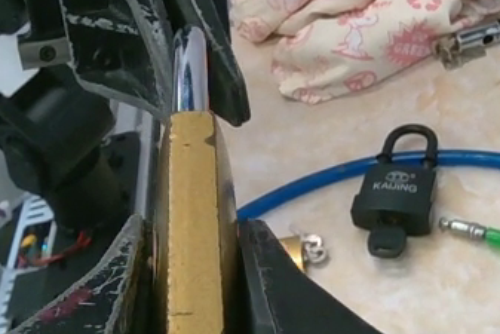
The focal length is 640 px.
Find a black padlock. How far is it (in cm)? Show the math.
Location: (398, 186)
Edge pixels: (361, 188), (434, 194)
Size in pixels = sqrt((434 - 361)**2 + (194 - 188)**2) = 73 px
Physical size ~ 5.2 cm
Distance from the camera = focal length * physical size / size in pixels = 640 * 5.2 / 73 = 45.6 cm
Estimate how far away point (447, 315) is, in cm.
41.4
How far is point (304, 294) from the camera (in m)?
0.10
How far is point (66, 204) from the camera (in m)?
0.52
